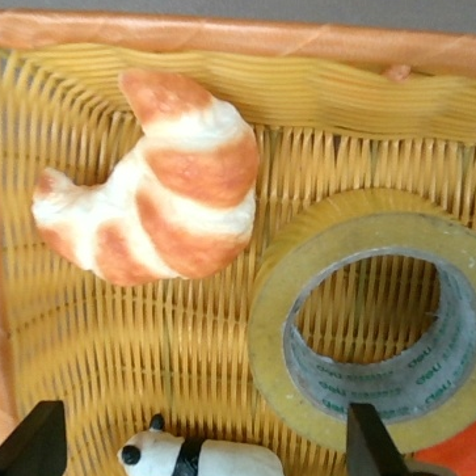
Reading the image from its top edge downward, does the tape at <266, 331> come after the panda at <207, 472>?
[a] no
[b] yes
a
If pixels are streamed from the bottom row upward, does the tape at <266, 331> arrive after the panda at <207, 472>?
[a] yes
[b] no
a
